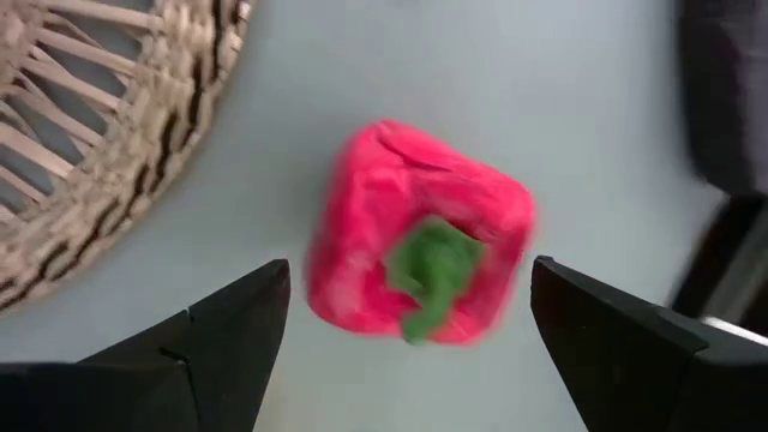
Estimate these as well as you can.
In gripper coordinates, how is the red pepper offset from the fingertips (centimetres)? Return JSON. Use signs: + is left and down and forward.
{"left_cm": 0.3, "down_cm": -2.4, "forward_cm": 1.7}
